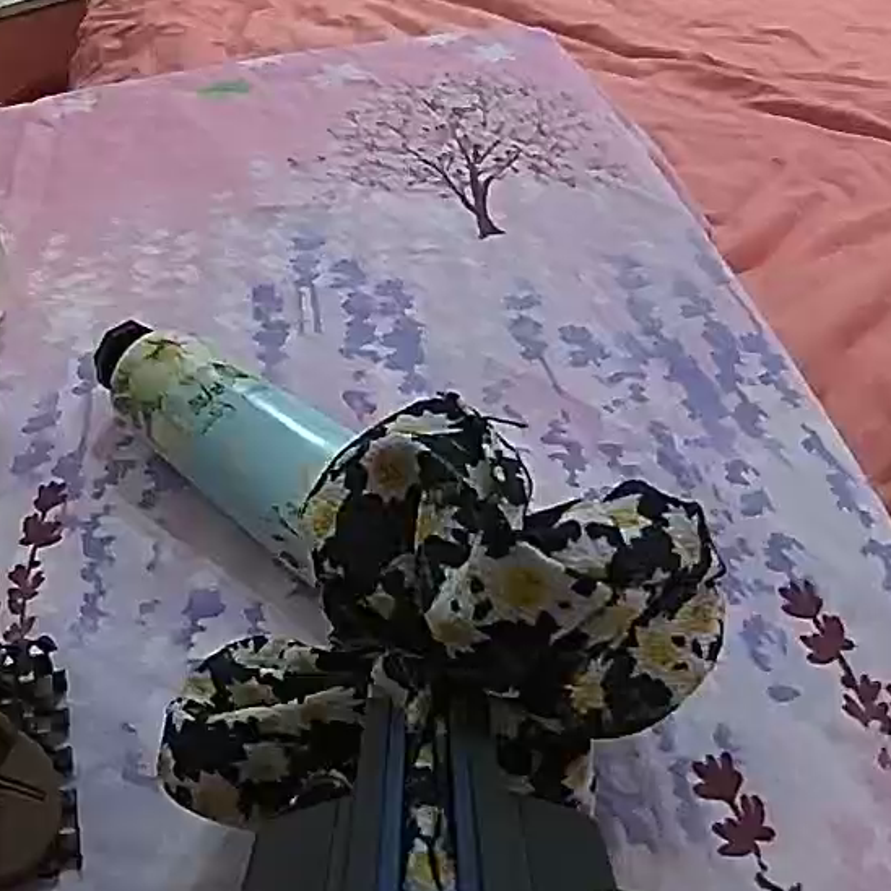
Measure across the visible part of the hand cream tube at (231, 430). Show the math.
Actual span ≈ 2.6 cm
Edges: (187, 482), (270, 386)
Apparent span = √((270 - 187)² + (482 - 386)²) = 127 px
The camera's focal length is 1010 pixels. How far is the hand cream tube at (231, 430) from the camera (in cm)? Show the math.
Depth = focal length · actual span / apparent span = 1010 · 2.6 / 127 = 20.7 cm
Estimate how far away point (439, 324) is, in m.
0.254
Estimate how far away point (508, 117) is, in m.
0.347
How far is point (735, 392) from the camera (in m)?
0.226
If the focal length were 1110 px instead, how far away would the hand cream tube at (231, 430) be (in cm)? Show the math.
Depth = focal length · actual span / apparent span = 1110 · 2.6 / 127 = 22.7 cm
